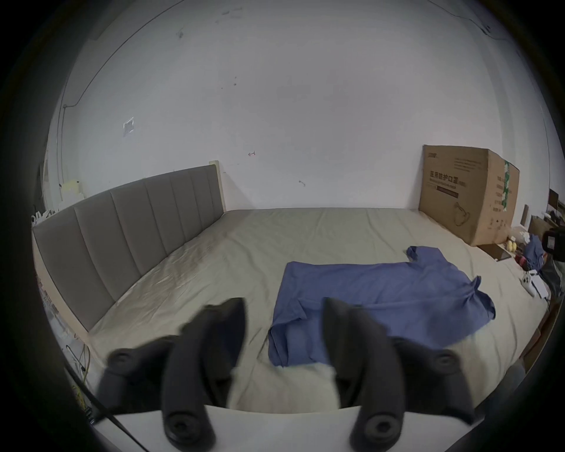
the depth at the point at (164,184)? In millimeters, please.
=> 610 mm
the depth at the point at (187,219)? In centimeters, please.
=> 78.3 cm
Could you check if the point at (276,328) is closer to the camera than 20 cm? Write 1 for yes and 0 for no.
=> 0
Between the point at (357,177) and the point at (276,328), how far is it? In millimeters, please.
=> 1037 mm
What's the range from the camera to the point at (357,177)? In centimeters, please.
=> 102.3 cm
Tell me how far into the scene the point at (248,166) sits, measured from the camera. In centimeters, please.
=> 110.0 cm
